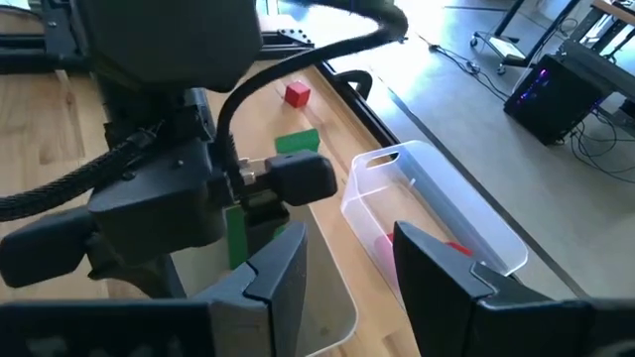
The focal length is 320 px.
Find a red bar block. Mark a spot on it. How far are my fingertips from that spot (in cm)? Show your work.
Where the fingertips would meet: pixel (355, 234), depth ~ 10.9 cm
Red bar block: pixel (299, 92), depth ~ 53.3 cm
Ahead = object depth - fingertip depth = 53.3 - 10.9 = 42.4 cm
Right of the fingertips ~ -5.2 cm
Down from the fingertips ~ -16.2 cm
Total distance = sqrt(ahead**2 + right**2 + down**2) = sqrt(42.4**2 + (-5.2)**2 + (-16.2)**2) = 45.7 cm
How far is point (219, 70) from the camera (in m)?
0.123
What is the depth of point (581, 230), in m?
1.956
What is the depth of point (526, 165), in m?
2.256
